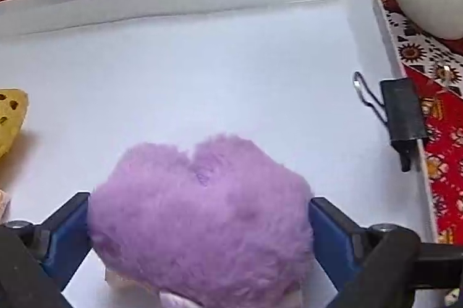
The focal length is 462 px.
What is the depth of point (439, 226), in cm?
15.6
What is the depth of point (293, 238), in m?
0.119
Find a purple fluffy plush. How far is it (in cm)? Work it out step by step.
Location: (206, 223)
Endpoints: (87, 221), (313, 233)
Size in the image = sqrt((313 - 87)^2 + (233 - 221)^2) = 226 px
Actual size ≈ 6.3 cm
Depth = focal length * actual size / size in the image = 462 * 6.3 / 226 = 12.9 cm
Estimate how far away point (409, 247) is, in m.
0.084
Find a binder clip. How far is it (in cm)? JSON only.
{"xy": [404, 113], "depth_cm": 16.1}
